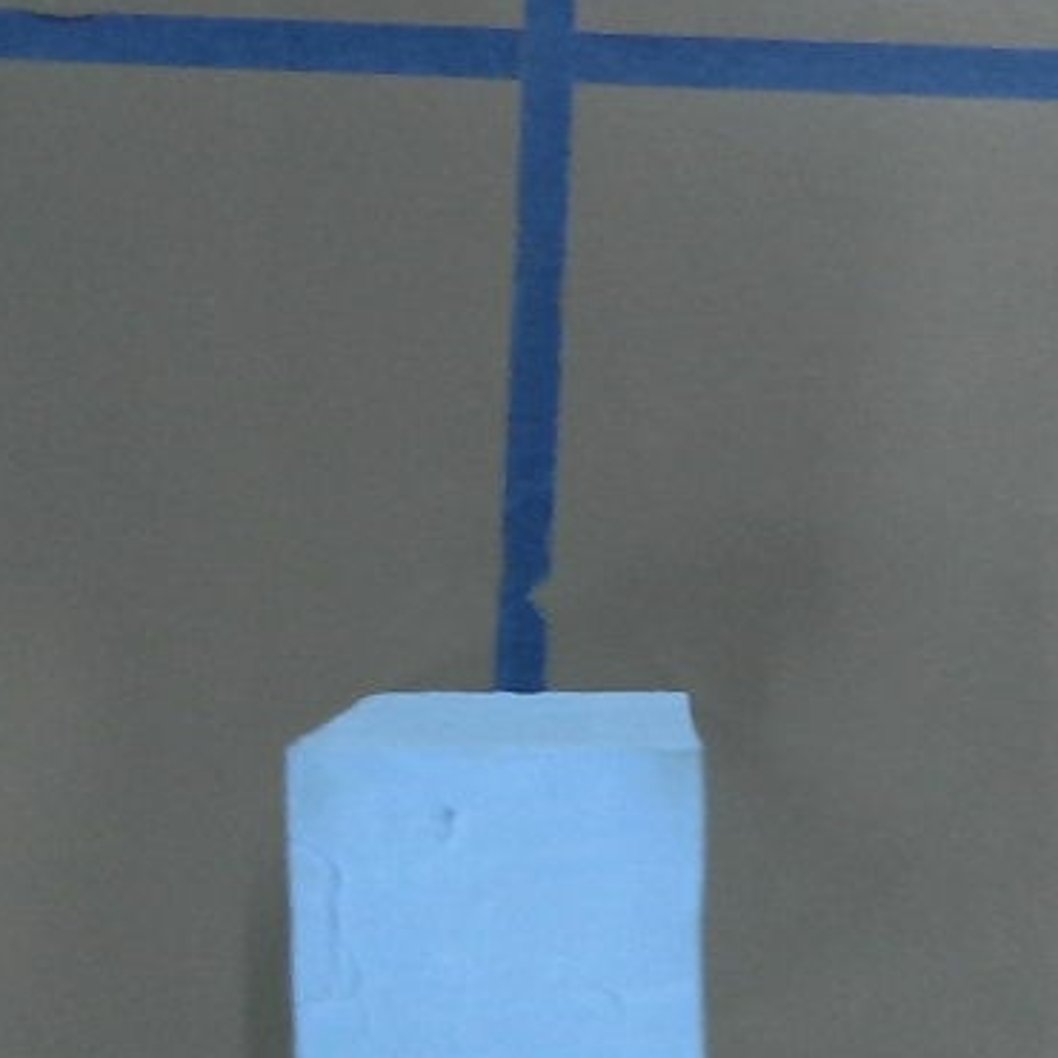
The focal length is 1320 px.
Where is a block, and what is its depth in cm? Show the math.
Pixel: (498, 927)
Endpoints: (289, 929), (698, 922)
Span in pixels = sqrt((698 - 289)^2 + (929 - 922)^2) = 409 px
Actual span ≈ 5.6 cm
Distance from the camera = focal length * actual span / span in pixels = 1320 * 5.6 / 409 = 18.1 cm
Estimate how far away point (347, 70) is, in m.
0.248
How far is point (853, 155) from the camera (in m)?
0.247
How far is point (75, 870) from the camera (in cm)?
24.3
